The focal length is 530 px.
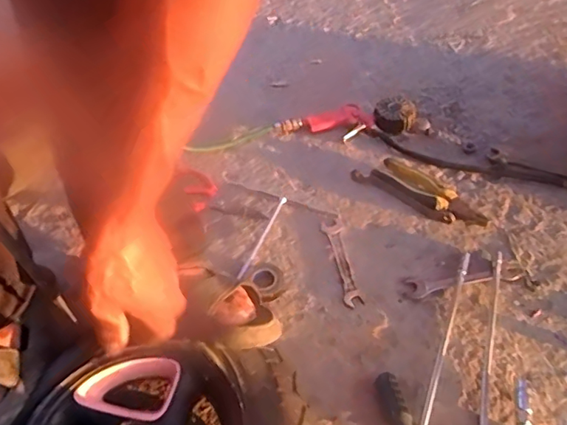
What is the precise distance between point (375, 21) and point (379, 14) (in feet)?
0.118

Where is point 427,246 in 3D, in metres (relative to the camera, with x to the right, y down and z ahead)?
(0.211, 0.049, 0.774)

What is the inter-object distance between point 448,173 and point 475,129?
0.140 metres

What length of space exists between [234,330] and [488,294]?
1.188 ft

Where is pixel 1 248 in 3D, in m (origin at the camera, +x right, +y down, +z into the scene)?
(-0.338, 0.043, 0.635)

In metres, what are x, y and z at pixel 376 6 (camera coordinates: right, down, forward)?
(0.232, -0.517, 1.330)

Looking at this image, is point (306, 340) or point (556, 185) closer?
point (306, 340)

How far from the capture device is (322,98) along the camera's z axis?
41.45 inches

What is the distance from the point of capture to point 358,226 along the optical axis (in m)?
0.809

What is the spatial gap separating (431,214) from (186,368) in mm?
436

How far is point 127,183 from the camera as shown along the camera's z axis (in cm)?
38.6

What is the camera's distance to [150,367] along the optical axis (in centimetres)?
57.7

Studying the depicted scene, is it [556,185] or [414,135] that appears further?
[414,135]

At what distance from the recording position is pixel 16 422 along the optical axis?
0.531m

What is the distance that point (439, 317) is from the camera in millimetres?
688

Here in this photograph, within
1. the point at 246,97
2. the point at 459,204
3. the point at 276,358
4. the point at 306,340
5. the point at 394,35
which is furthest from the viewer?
the point at 394,35

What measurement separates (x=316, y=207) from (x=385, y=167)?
0.481 feet

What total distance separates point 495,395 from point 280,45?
2.963 ft

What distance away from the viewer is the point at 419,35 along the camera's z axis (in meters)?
1.226

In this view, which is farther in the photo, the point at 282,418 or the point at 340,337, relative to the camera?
the point at 340,337

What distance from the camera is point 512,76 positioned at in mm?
1067

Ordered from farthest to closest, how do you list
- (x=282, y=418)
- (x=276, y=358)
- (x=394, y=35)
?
1. (x=394, y=35)
2. (x=276, y=358)
3. (x=282, y=418)

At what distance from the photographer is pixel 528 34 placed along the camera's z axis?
1.190 meters
